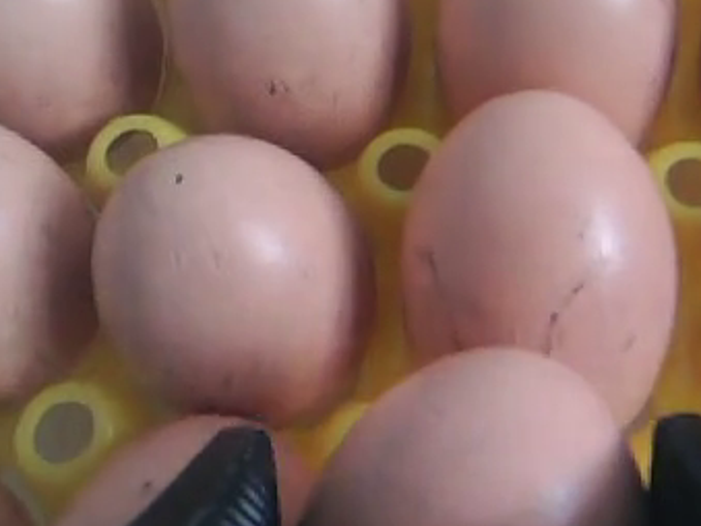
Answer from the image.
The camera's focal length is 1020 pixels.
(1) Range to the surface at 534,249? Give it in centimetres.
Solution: 13.7
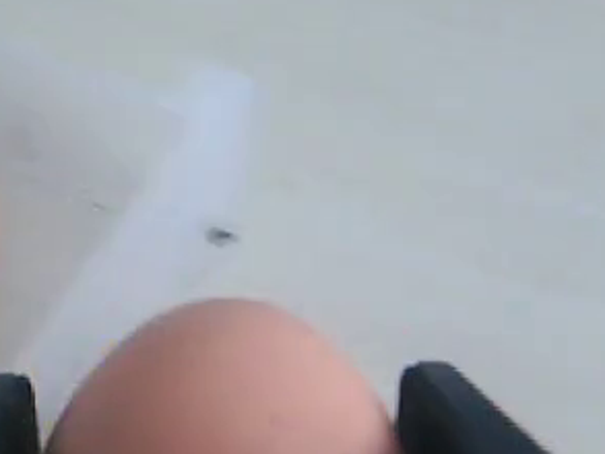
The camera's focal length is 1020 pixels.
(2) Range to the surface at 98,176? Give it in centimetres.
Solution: 35.8
